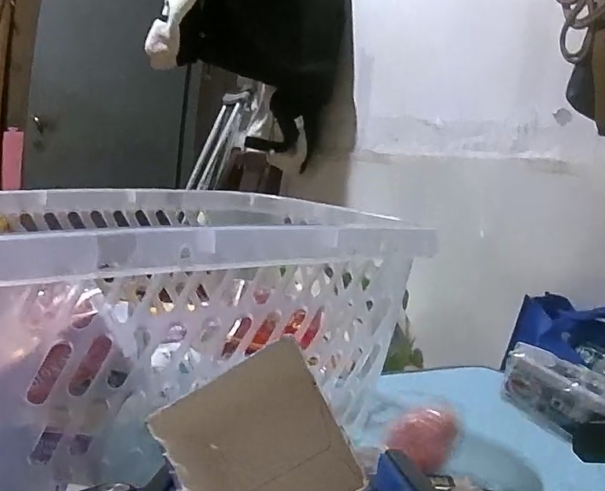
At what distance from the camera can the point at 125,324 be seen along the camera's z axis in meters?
0.209

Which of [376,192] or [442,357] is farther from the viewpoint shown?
[376,192]

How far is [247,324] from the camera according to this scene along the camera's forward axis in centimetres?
25.1

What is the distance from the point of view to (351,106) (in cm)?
146.6

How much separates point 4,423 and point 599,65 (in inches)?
25.39

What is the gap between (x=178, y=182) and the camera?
2858 millimetres

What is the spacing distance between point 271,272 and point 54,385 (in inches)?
4.03

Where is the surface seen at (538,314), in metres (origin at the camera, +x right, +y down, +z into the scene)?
(0.331, 0.089, 0.772)

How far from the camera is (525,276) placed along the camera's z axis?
3.078ft

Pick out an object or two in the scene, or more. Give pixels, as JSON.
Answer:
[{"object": "red wrapped ball", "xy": [419, 433]}, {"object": "clear plastic basket", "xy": [148, 252]}, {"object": "purple carton", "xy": [262, 454]}]

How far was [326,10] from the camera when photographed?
1438 mm

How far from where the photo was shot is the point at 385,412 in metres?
0.386

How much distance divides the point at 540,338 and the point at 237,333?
61.2cm

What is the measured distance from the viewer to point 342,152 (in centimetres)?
149.3

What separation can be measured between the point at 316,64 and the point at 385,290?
1199 mm

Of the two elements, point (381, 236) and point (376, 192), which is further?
point (376, 192)

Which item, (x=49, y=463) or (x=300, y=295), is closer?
(x=49, y=463)

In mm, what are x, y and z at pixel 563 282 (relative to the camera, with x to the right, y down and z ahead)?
(414, 49, 866)
